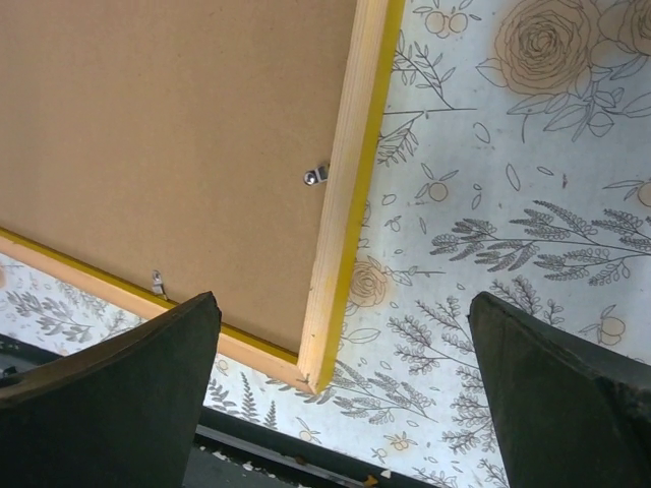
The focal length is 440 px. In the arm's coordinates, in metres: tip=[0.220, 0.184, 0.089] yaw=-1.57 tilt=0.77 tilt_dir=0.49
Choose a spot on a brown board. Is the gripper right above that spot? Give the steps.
Brown board: at (127, 119)
Where the gripper would land: (416, 251)
Error right in the image ≈ -0.193 m
Error up in the image ≈ 0.073 m
Image right, in the arm's axes = (cos(yaw), sin(yaw)) = (cos(-1.57), sin(-1.57)) = (0.001, -1.000)
Image up, in the arm's axes = (-sin(yaw), cos(yaw)) = (1.000, 0.001)
Move = error right × image right + error up × image up = -0.193 × (0.001, -1.000) + 0.073 × (1.000, 0.001) = (0.073, 0.193) m
Goal = tip + move = (0.220, 0.184) + (0.073, 0.193) = (0.293, 0.377) m
Distance to move = √(0.073² + 0.193²) = 0.206 m
Lined up (within 0.02 m)? 0.206 ≥ 0.02, so no
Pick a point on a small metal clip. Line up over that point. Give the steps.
Small metal clip: at (157, 275)
Where the gripper would land: (416, 251)
Error right in the image ≈ -0.177 m
Error up in the image ≈ -0.030 m
Image right, in the arm's axes = (cos(yaw), sin(yaw)) = (cos(-1.57), sin(-1.57)) = (0.001, -1.000)
Image up, in the arm's axes = (-sin(yaw), cos(yaw)) = (1.000, 0.001)
Move = error right × image right + error up × image up = -0.177 × (0.001, -1.000) + (-0.030) × (1.000, 0.001) = (-0.030, 0.177) m
Goal = tip + move = (0.220, 0.184) + (-0.030, 0.177) = (0.190, 0.361) m
Distance to move = √((-0.030)² + 0.177²) = 0.180 m
Already lined up (within 0.02 m)? 0.180 ≥ 0.02, so no
